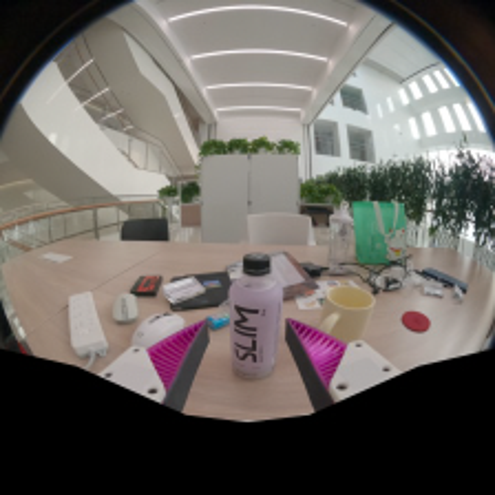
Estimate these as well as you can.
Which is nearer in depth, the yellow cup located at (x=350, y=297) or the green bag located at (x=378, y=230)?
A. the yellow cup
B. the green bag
A
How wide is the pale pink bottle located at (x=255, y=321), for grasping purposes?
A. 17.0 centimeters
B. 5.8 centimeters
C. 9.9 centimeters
B
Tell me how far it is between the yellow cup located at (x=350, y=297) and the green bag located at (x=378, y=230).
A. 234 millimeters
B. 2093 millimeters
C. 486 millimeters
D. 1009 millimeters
C
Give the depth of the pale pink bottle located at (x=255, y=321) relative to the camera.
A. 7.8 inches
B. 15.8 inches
A
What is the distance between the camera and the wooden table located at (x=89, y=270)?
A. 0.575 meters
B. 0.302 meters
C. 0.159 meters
A
